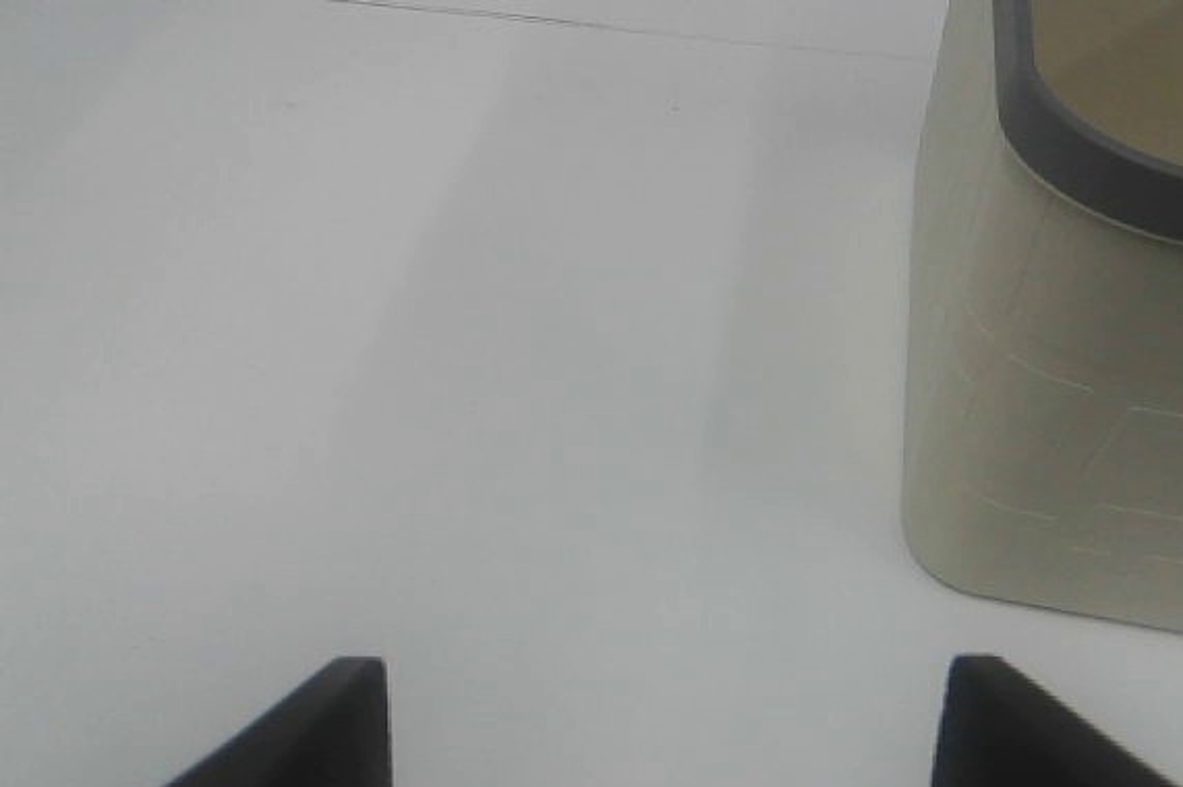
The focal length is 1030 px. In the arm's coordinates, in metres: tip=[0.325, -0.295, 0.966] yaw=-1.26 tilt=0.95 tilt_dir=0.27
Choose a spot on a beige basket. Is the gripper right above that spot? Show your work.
Beige basket: at (1076, 413)
Going straight down, the gripper lands: below the image
Offset right in the image ~ 0.144 m
Offset up in the image ~ 0.153 m
Image right, in the arm's axes = (cos(yaw), sin(yaw)) = (cos(-1.26), sin(-1.26)) = (0.306, -0.952)
Image up, in the arm's axes = (-sin(yaw), cos(yaw)) = (0.952, 0.306)
Move = offset right * image right + offset up * image up = 0.144 * (0.306, -0.952) + 0.153 * (0.952, 0.306) = (0.190, -0.090) m
Target = tip + move = (0.325, -0.295) + (0.190, -0.090) = (0.515, -0.385) m
Length of the move = sqrt(0.190**2 + (-0.090)**2) = 0.210 m
Lined up (within 0.02 m)? 0.210 >= 0.02, so no
